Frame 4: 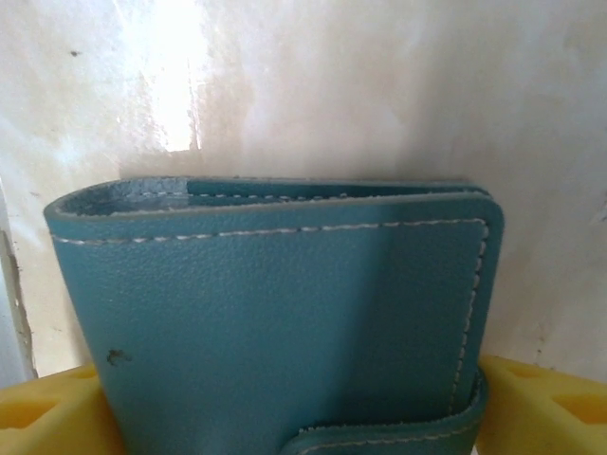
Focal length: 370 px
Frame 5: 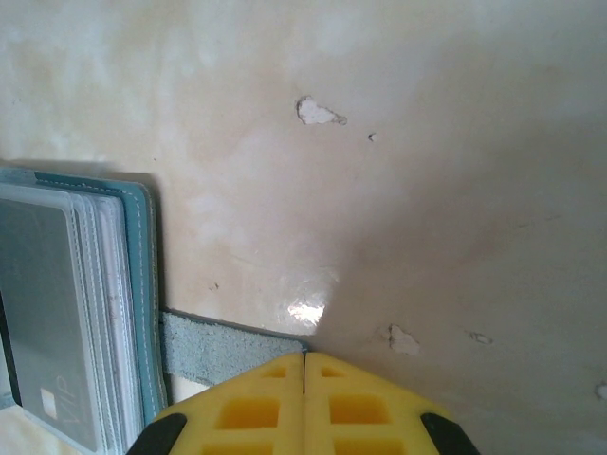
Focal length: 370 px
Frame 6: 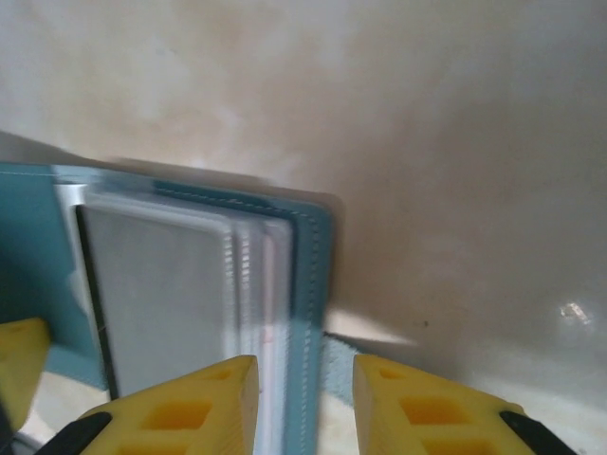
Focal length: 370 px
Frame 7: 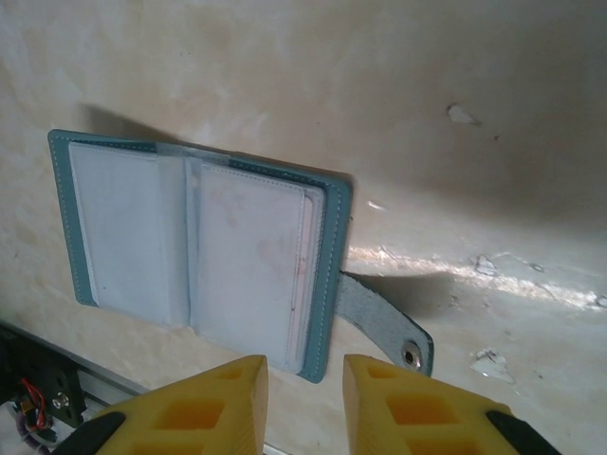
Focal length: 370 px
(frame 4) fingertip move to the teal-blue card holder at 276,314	Left by 0 cm / up by 4 cm / back by 2 cm.
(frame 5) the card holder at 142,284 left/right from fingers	Left by 5 cm.
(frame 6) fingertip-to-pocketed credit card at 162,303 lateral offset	Left by 4 cm.
